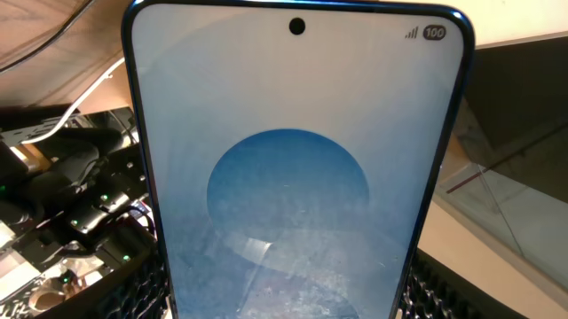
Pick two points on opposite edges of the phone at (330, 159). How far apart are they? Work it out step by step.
Physical size ≈ 7.7 cm
Endpoints: (145, 159), (441, 159)
Size in the image = 441 - 145 = 296 px
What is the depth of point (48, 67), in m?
0.384
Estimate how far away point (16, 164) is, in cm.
36.7
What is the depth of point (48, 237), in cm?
37.2
